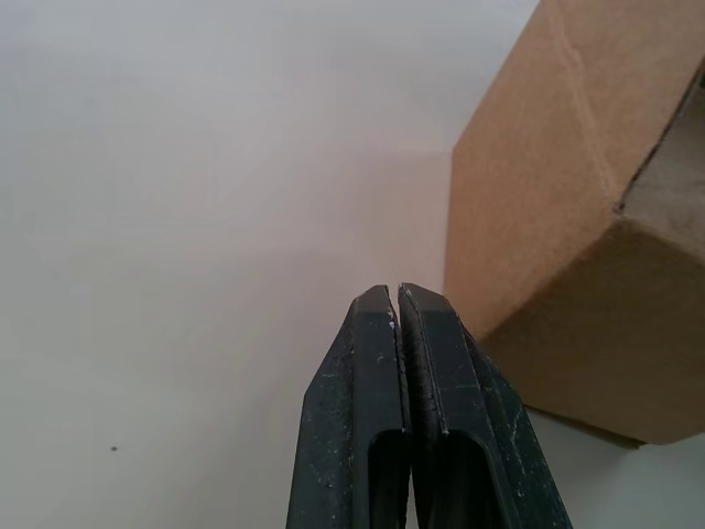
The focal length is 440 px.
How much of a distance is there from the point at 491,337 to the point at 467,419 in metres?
0.030

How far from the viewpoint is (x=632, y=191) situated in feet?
0.199

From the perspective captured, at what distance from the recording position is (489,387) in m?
0.066

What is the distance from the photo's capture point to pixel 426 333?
7.2 cm

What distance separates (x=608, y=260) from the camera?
0.065 meters

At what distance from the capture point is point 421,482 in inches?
2.45

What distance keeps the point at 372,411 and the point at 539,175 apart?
0.195 feet

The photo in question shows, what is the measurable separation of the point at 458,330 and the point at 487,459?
2.2 centimetres

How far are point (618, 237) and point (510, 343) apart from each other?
0.031m

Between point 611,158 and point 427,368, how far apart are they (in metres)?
0.044

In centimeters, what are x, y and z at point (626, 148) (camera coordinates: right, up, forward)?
(4.1, 1.7, 6.5)

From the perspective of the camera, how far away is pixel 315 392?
0.217 ft

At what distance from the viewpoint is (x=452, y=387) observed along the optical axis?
62 millimetres

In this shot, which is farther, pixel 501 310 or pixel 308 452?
pixel 501 310

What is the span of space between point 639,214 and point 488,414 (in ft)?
0.115

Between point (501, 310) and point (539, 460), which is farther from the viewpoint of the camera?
point (501, 310)

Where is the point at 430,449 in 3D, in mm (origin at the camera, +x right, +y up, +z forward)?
(10, -26, 59)

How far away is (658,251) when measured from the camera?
6.2 centimetres

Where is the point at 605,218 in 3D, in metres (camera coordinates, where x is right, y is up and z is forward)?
(0.036, 0.006, 0.063)

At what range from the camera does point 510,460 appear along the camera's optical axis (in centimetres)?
5.7
